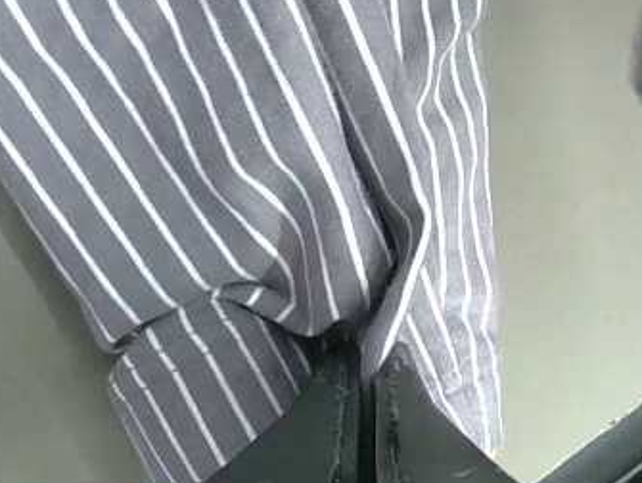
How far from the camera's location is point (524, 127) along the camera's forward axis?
182 mm

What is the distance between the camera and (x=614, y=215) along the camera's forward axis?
0.665 ft

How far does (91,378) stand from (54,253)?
26 mm

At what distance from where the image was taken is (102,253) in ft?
0.421

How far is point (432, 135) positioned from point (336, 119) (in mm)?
31

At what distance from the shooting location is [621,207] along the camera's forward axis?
0.668 feet

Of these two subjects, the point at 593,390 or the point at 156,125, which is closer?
the point at 156,125

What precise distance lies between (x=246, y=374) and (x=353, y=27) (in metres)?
0.063

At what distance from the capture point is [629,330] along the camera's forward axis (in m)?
0.213

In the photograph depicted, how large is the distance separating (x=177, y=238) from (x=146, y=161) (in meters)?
0.014

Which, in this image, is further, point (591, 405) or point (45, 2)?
point (591, 405)

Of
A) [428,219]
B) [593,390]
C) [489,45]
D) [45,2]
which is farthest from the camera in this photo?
[593,390]

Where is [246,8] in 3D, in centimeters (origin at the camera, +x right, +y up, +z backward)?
(-1.2, 3.8, -12.4)

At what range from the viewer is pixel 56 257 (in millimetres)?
128

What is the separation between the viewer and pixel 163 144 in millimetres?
127

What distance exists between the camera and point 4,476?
0.439 ft

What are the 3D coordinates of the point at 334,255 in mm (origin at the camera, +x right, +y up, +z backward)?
(2, -3, -130)

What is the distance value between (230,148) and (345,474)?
2.45 inches

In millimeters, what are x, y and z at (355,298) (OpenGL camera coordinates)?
(6, -10, -132)

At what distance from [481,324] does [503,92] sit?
0.183 feet

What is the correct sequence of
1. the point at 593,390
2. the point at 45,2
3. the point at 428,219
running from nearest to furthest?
the point at 45,2 → the point at 428,219 → the point at 593,390

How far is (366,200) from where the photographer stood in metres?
0.135

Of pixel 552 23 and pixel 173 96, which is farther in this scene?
pixel 552 23
